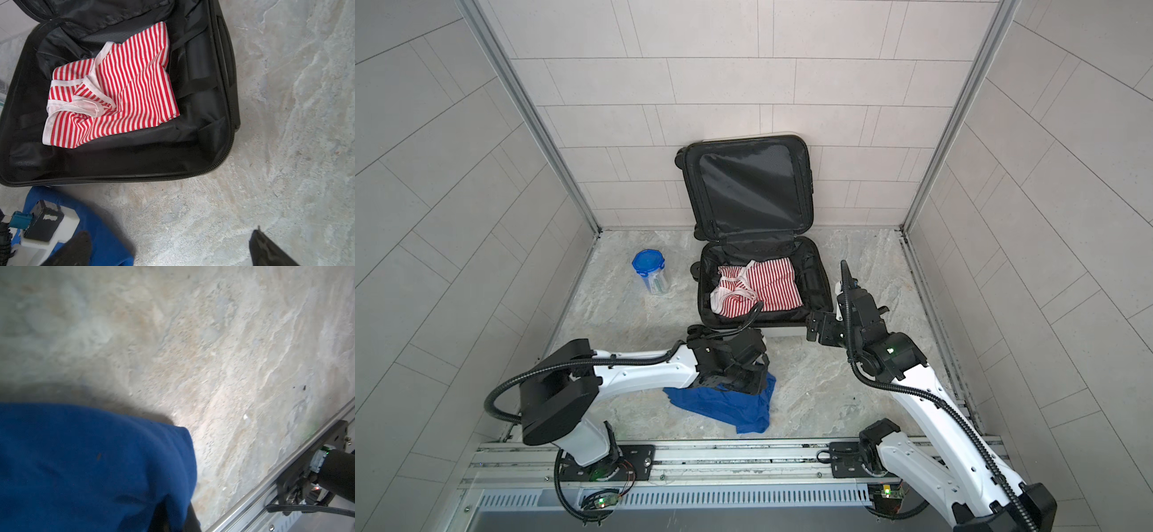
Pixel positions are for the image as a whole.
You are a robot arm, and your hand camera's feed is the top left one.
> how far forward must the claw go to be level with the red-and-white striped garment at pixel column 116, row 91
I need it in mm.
Around 294 millimetres to go.
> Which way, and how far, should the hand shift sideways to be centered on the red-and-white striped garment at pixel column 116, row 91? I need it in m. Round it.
0.10 metres to the left.
